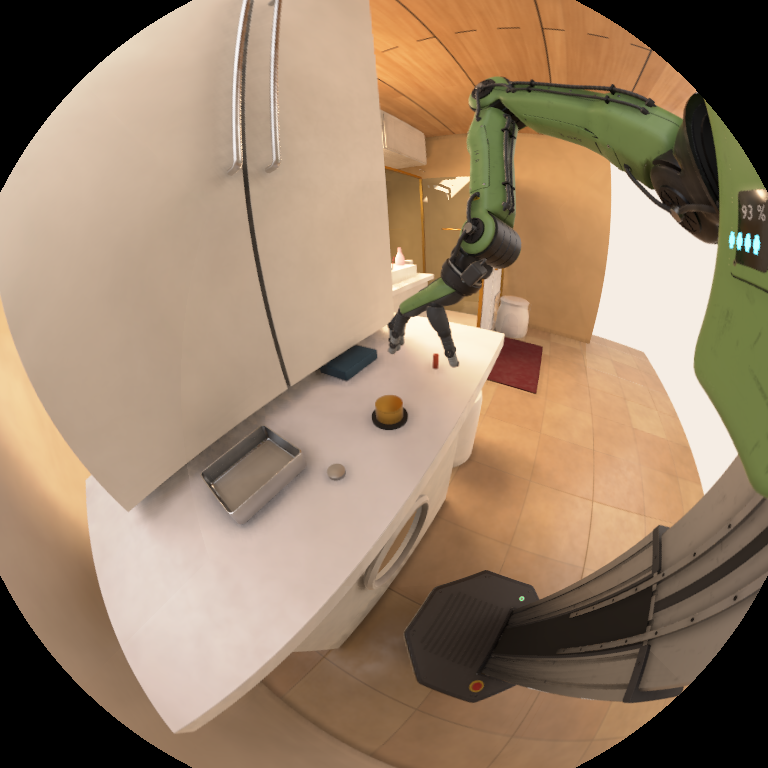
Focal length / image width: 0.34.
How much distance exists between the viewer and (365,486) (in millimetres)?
401

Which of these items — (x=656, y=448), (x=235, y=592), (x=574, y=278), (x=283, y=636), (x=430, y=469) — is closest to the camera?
(x=283, y=636)

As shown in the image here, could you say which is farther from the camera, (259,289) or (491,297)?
(491,297)

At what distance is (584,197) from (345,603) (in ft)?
13.026

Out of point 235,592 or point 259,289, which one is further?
point 259,289

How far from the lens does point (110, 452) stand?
0.805ft

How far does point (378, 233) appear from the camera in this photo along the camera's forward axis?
2.242 feet

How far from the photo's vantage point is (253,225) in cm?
38.0

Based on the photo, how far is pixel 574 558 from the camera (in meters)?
0.840

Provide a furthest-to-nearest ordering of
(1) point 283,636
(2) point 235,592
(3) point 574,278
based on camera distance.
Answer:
(3) point 574,278, (2) point 235,592, (1) point 283,636

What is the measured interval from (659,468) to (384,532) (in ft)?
7.371

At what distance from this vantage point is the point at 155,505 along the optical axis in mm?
336

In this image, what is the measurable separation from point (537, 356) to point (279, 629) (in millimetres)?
2954

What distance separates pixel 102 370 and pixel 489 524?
151.7cm

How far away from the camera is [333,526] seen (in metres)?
0.341

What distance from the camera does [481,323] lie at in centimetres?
245.3

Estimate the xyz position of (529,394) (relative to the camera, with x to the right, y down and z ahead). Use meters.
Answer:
(1.243, 0.090, 1.970)

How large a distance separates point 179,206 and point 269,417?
0.480m

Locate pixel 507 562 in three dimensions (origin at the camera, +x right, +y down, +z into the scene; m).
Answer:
(0.589, 0.851, 0.929)

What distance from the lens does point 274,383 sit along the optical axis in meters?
0.542

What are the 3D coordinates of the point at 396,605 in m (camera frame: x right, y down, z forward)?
(0.054, 0.960, 0.831)

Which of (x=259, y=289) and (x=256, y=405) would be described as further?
(x=256, y=405)

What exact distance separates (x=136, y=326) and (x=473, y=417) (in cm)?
134.7
